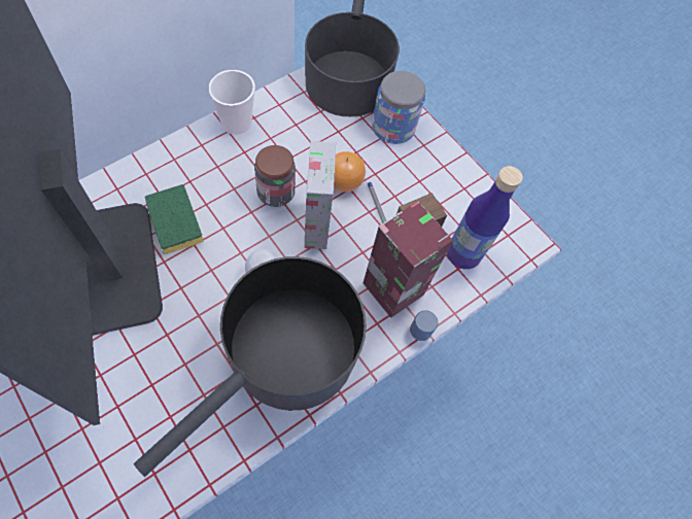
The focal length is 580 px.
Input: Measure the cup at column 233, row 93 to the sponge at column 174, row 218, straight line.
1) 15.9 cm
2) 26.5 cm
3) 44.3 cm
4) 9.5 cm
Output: 2
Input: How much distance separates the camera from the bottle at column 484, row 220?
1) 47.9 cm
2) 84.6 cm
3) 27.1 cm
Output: 2
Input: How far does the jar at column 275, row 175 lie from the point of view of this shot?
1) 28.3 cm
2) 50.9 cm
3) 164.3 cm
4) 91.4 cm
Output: 4
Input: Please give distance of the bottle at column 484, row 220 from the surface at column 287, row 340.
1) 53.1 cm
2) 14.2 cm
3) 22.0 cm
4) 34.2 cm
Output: 4
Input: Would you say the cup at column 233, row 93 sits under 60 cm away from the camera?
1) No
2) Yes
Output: 1
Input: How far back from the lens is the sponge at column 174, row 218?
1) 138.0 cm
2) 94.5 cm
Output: 2
